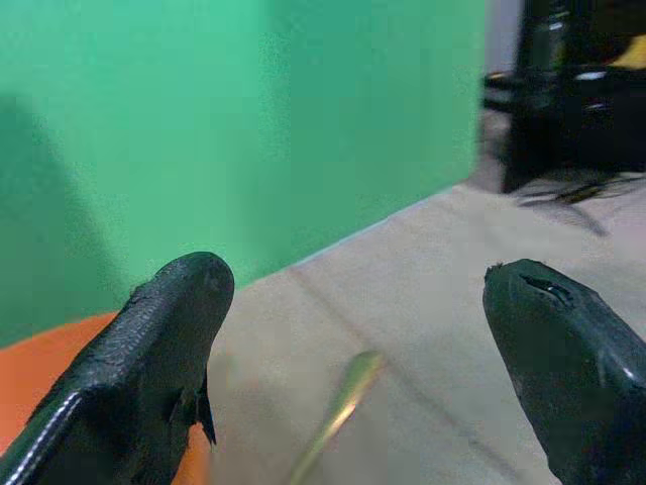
[request] Depth comparison between the point at 109,99 and the point at 450,178: which is farther?
[reply] The point at 450,178
[request] please estimate depth for the point at 226,96
No need to be exact.
[reply] 286 mm
[request] How far back from the lens is the point at 360,112? No need to be exact.
[reply] 355 mm
[request] How far is the point at 109,99 from the point at 226,96? No need to be exact.
[reply] 74 mm
[request] Guess how far the point at 131,348 is from the lens. No need to be exact.
[reply] 62 mm
[request] What depth does the camera see the point at 196,387 at? No need to be exact.
[reply] 81 mm
